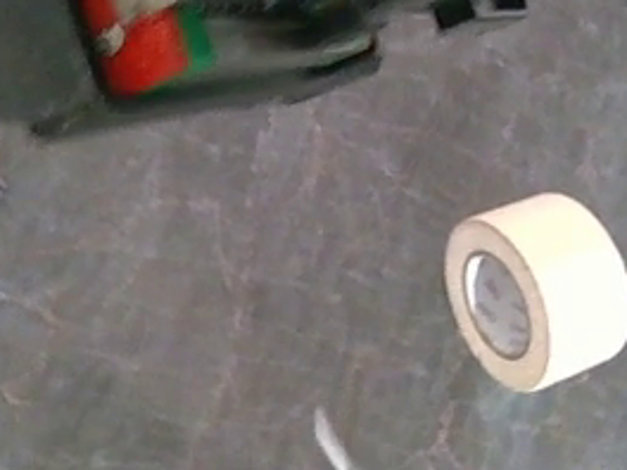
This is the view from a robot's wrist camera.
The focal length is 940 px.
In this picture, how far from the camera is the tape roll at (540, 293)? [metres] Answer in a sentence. The tape roll at (540, 293) lies at roughly 0.317 m from the camera.
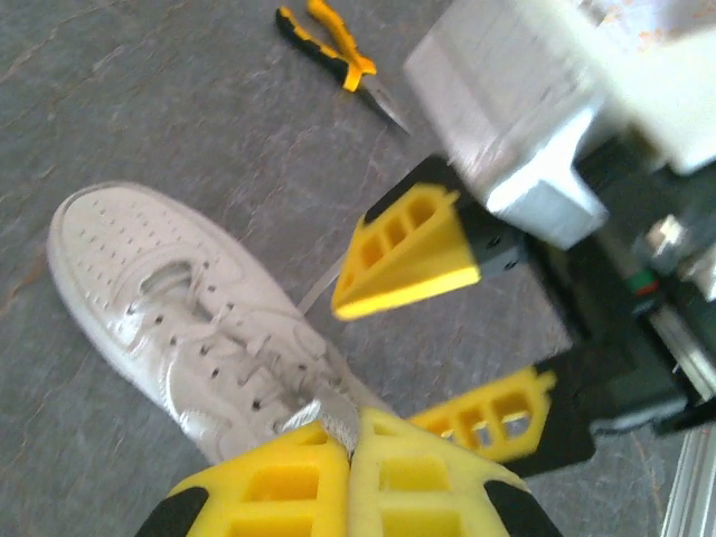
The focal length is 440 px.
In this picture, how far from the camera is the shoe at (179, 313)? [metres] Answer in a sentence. The shoe at (179, 313) lies at roughly 0.204 m from the camera.
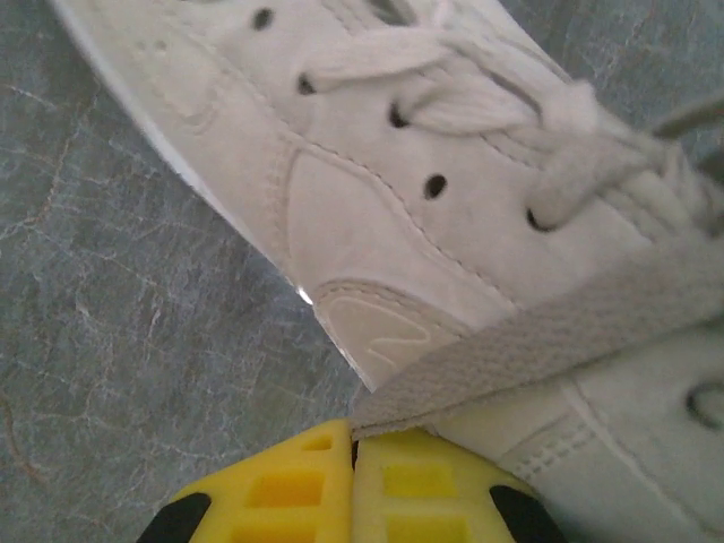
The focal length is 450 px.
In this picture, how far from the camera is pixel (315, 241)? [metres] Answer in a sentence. Pixel (315, 241) lies at roughly 0.077 m from the camera.
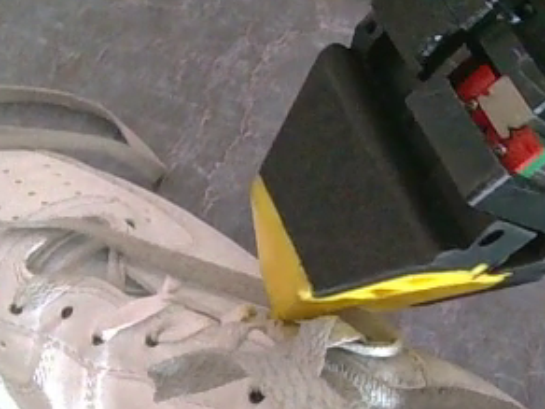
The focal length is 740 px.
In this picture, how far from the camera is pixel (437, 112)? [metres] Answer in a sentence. Pixel (437, 112) lies at roughly 0.126 m from the camera.
